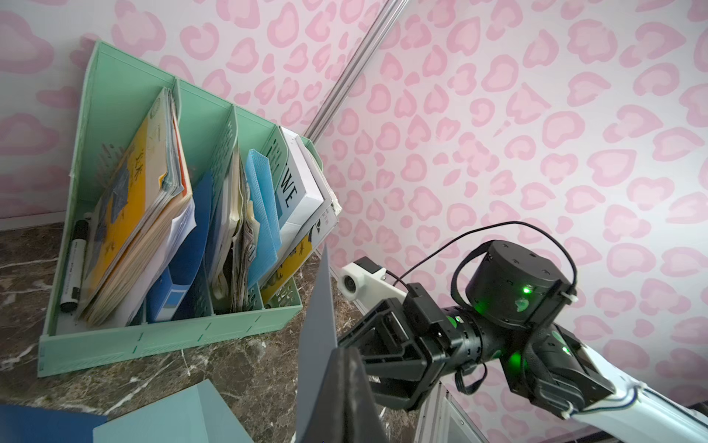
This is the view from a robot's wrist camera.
Work out how far the spot at (x=138, y=23) is from the camera's viewpoint. Answer in m. Digits only. 0.316
Order the spot at (x=418, y=289) and the spot at (x=485, y=200) by distance to the camera: which is closest? spot at (x=418, y=289)
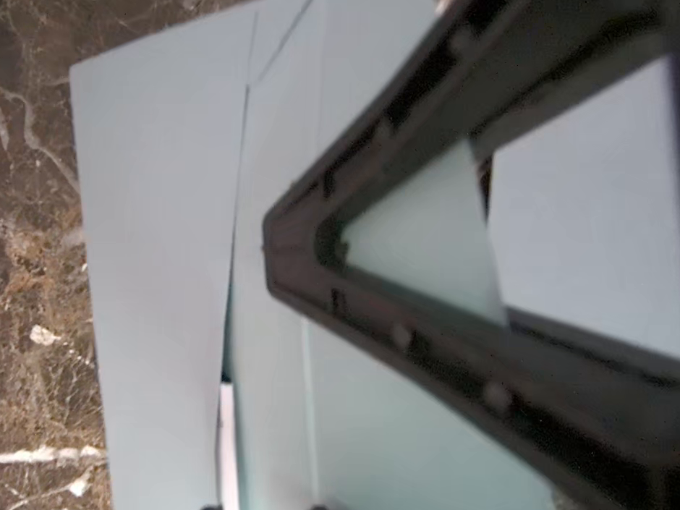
Work out how far the spot at (x=18, y=338) is from the camera's viewpoint. Answer in m. Digits only. 0.174
